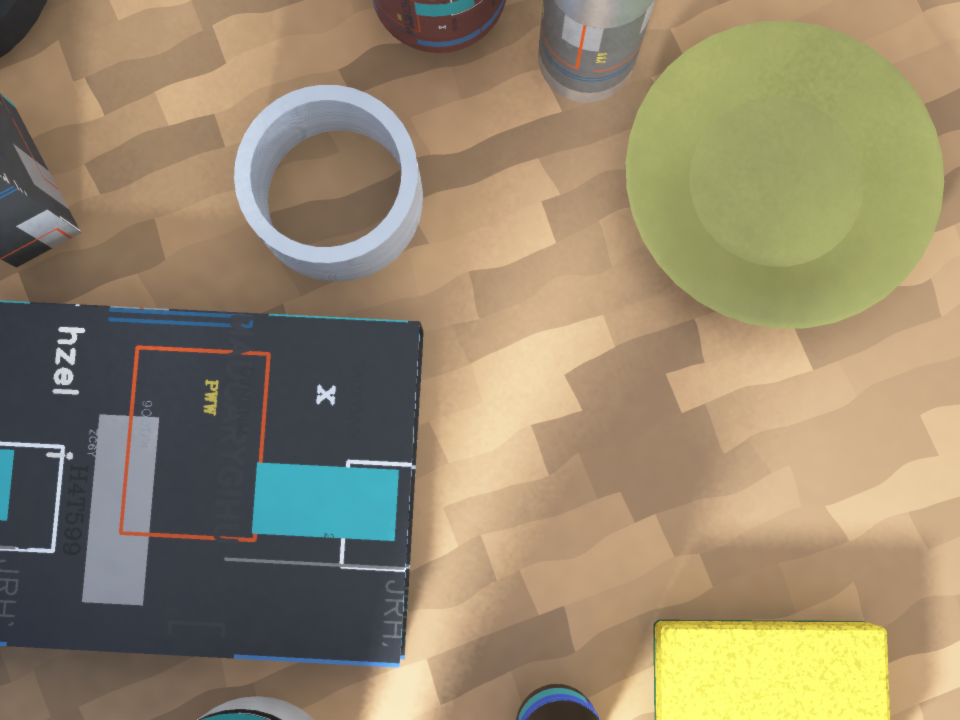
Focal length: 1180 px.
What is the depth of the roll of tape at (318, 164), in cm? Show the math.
Physical size ≈ 10.1 cm
Opposite edges: (270, 104), (394, 259)
Size in the image = √((394 − 270)² + (259 − 104)²) = 198 px
Distance from the camera = focal length × physical size ÷ size in the image = 1180 × 10.1 ÷ 198 = 60.2 cm
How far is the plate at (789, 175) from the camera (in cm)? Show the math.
Physical size ≈ 16.5 cm
Opposite edges: (626, 175), (943, 175)
Size in the image = 943 − 626 = 317 px
Distance from the camera = focal length × physical size ÷ size in the image = 1180 × 16.5 ÷ 317 = 61.4 cm
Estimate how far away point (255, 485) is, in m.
0.586
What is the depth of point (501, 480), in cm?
61.8
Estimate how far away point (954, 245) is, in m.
0.632
